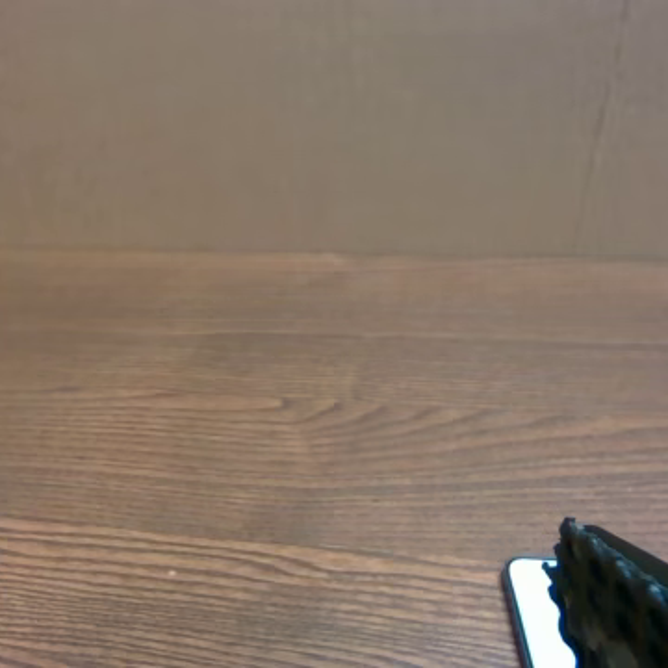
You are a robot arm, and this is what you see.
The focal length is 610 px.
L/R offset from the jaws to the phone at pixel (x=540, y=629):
4.4 inches right
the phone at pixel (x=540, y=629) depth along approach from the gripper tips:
4.0 inches
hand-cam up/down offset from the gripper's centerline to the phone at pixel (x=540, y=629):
5.9 inches down
